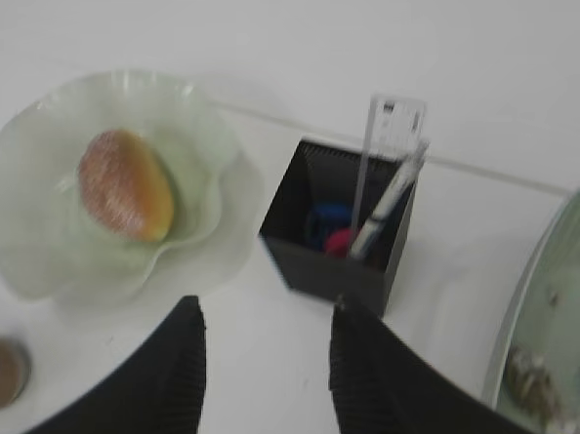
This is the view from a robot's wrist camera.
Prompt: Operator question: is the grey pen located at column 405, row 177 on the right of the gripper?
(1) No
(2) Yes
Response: 2

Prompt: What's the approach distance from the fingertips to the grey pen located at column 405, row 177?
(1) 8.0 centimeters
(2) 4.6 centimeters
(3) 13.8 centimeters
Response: 3

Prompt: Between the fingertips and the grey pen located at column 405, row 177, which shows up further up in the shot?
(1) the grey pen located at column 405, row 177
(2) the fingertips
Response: 1

